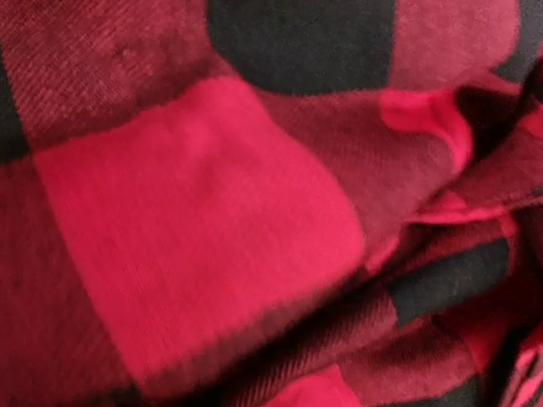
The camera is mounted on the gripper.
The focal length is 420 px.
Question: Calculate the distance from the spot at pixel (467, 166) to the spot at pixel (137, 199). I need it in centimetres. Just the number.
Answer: 9.3

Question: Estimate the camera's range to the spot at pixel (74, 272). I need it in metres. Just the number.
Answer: 0.069

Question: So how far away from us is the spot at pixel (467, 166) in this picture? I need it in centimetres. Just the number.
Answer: 11.6

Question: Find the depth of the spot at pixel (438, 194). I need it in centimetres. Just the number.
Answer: 10.7

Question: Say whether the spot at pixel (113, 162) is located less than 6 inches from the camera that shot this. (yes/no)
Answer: yes

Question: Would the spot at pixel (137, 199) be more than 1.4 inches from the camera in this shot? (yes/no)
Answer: yes

